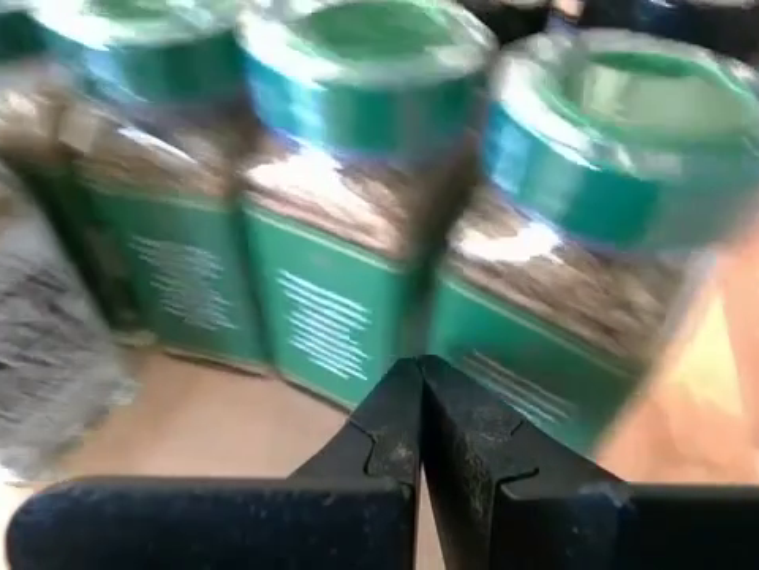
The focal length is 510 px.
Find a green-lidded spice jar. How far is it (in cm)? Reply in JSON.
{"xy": [644, 136], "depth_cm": 6.9}
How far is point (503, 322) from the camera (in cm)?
9.3
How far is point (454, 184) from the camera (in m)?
0.094
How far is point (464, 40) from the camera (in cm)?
8.7
